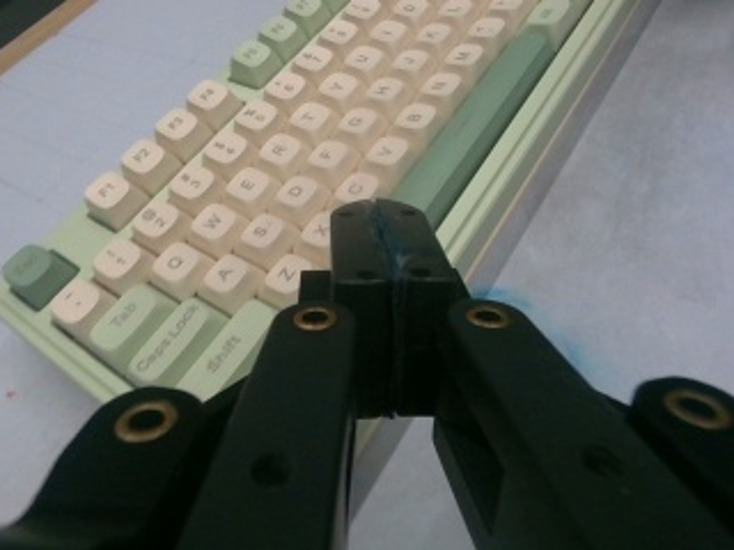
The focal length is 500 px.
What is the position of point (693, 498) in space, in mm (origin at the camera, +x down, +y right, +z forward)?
(21, 31, 48)

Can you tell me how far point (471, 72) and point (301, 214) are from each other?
0.088 meters

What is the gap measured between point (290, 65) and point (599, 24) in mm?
129

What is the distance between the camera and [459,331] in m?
0.074

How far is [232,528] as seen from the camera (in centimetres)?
4.4

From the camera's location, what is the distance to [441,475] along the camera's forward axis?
13.8 cm

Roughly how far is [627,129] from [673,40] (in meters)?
0.060

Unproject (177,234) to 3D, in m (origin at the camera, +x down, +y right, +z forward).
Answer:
(-0.014, -0.066, 0.170)

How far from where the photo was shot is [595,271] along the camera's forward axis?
16.4cm

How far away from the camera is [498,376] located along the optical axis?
65 millimetres

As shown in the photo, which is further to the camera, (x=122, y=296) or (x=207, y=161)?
(x=207, y=161)

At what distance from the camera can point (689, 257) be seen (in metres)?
0.160

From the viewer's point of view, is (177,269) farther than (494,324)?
Yes

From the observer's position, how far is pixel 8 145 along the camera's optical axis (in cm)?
28.5

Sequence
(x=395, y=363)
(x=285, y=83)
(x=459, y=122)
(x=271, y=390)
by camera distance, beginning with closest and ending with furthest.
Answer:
(x=271, y=390)
(x=395, y=363)
(x=459, y=122)
(x=285, y=83)

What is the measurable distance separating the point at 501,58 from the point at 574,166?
0.050 meters

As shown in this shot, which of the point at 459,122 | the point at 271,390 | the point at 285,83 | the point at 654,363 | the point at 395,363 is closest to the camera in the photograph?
the point at 271,390

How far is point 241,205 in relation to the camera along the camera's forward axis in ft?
0.565

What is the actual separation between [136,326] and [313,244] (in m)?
0.060

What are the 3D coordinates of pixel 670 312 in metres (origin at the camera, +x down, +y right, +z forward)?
(0.011, 0.091, 0.151)

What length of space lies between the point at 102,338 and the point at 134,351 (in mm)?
11

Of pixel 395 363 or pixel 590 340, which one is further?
pixel 590 340

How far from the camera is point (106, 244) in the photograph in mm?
177
